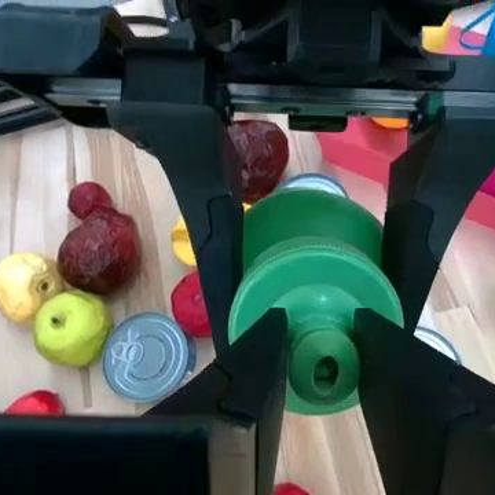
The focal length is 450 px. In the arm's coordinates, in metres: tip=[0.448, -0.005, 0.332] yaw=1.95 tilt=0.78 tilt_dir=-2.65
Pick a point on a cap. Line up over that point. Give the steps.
Cap: pixel (322, 330)
Spot straight below the gripper: (321, 325)
Error right in the picture ≈ 0.000 m
Error up in the picture ≈ -0.003 m
Picture right, in the arm's axes = (cos(yaw), sin(yaw)) = (cos(1.95), sin(1.95)) = (-0.370, 0.929)
Picture up, in the arm's axes = (-sin(yaw), cos(yaw)) = (-0.929, -0.370)
Move = error right × picture right + error up × picture up = 0.000 × (-0.370, 0.929) + (-0.003) × (-0.929, -0.370) = (0.003, 0.001) m
Goal = tip + move = (0.448, -0.005) + (0.003, 0.001) = (0.451, -0.004) m
Distance to move = √(0.003² + 0.001²) = 0.003 m
Lined up before the move (within 0.02 m)? 0.003 < 0.02, so yes
